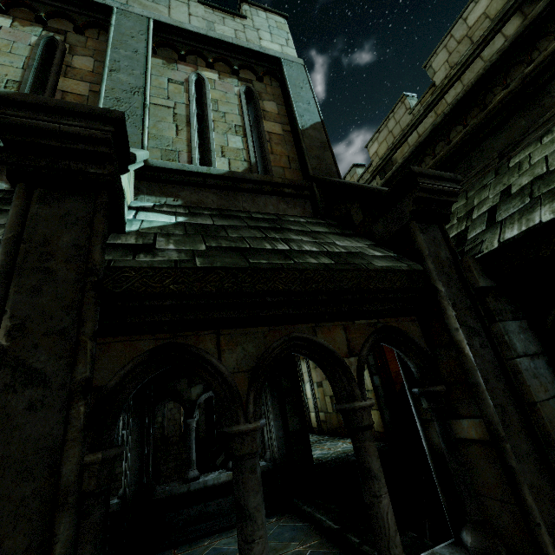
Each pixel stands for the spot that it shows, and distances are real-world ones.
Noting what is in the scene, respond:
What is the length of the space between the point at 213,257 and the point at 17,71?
184 inches

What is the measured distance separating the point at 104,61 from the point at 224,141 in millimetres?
2069

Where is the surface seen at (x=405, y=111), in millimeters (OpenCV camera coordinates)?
(4242, -5507, 9203)

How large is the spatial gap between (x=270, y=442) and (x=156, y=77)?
8.10 meters

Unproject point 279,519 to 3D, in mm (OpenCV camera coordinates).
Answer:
(46, 5178, 5949)

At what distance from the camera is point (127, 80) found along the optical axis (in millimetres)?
4270

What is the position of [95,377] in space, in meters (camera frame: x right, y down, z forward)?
(-1.15, 0.63, 1.75)

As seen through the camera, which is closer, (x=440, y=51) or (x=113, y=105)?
(x=113, y=105)

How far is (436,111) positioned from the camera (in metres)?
8.13

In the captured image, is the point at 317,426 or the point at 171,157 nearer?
the point at 171,157

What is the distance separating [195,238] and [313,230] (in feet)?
5.24

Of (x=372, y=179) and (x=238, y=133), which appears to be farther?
(x=372, y=179)

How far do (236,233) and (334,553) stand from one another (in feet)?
17.0

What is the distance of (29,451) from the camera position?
4.11 feet

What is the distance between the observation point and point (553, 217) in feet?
7.30

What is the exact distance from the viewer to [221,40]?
561 cm

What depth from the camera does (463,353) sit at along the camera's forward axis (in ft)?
7.70

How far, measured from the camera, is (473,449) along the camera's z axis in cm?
232

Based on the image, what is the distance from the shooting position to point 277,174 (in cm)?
484

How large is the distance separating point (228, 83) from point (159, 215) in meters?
4.00

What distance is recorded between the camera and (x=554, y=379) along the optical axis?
241 cm

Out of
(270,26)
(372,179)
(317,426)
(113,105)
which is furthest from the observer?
(317,426)

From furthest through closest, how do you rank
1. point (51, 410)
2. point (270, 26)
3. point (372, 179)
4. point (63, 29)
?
point (372, 179) → point (270, 26) → point (63, 29) → point (51, 410)
